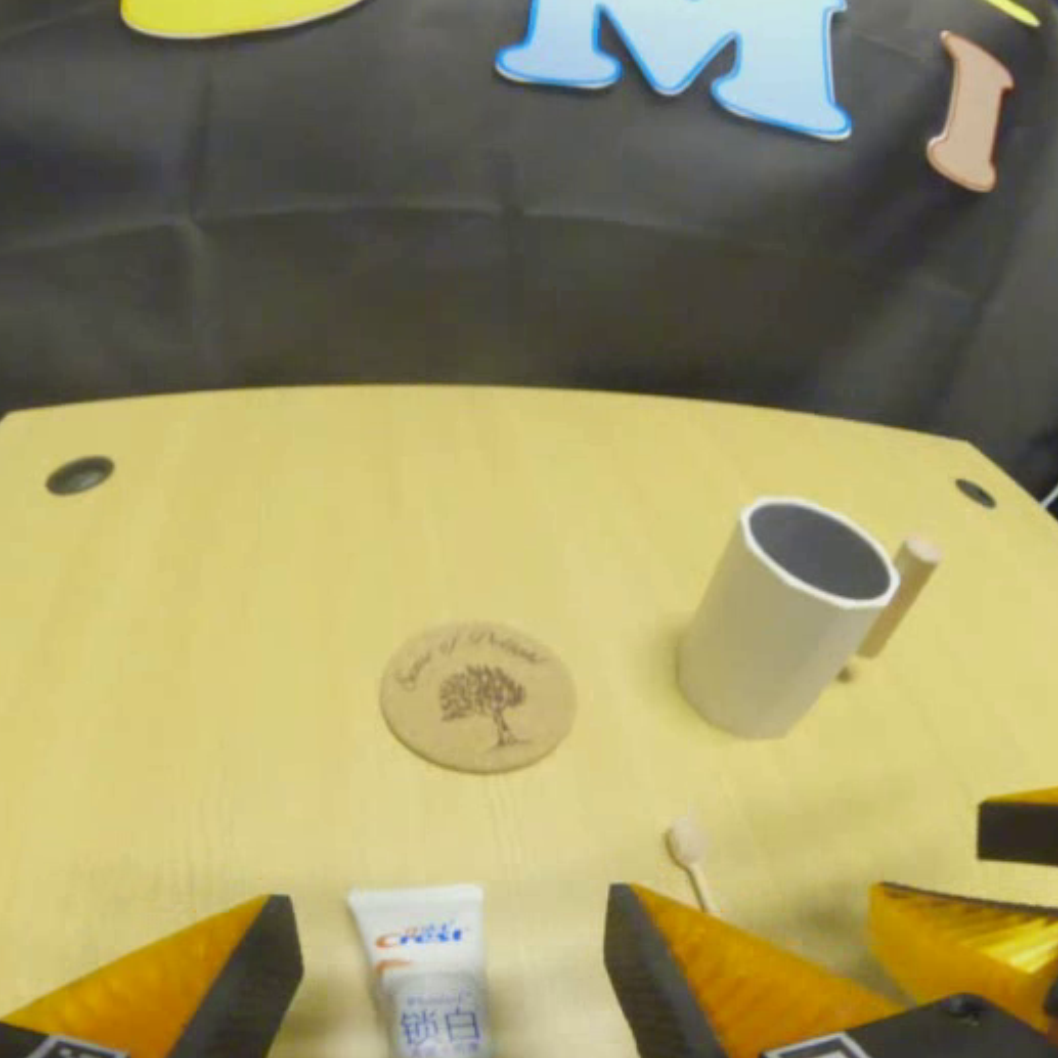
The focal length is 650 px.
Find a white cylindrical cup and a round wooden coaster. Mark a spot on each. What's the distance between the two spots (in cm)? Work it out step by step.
White cylindrical cup: pixel (799, 588), depth ~ 24.8 cm
Round wooden coaster: pixel (481, 696), depth ~ 33.0 cm
Gap in the image plane ~ 14.5 cm
Depth gap = 33.0 - 24.8 = 8.2 cm
Total distance = sqrt(gap in the image plane**2 + depth gap**2) = sqrt(14.5**2 + 8.2**2) = 16.7 cm
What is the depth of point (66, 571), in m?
0.40
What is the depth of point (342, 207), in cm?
62.0
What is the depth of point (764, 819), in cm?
27.7
